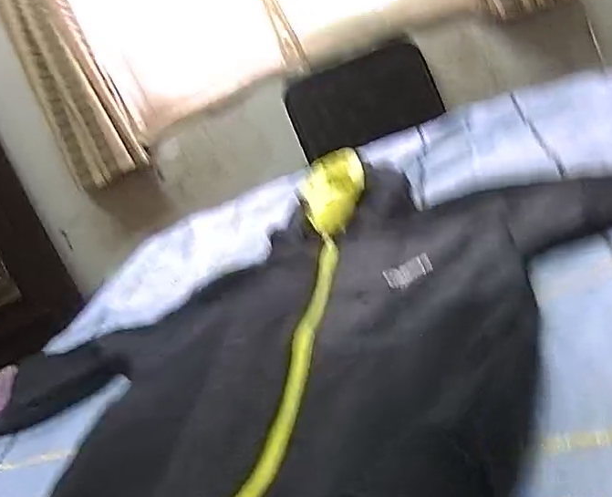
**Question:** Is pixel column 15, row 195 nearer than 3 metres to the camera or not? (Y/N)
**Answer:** Y

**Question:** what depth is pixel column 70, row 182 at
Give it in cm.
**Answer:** I'd estimate 191.1 centimetres.

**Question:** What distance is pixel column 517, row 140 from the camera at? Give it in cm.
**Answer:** It's about 69.9 centimetres away.

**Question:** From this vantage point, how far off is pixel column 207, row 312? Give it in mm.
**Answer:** 581 millimetres, roughly.

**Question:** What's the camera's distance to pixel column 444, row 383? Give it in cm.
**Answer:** It's about 31.9 centimetres away.

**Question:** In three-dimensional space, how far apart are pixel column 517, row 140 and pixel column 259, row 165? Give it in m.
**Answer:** About 1.168 metres, straight-line.

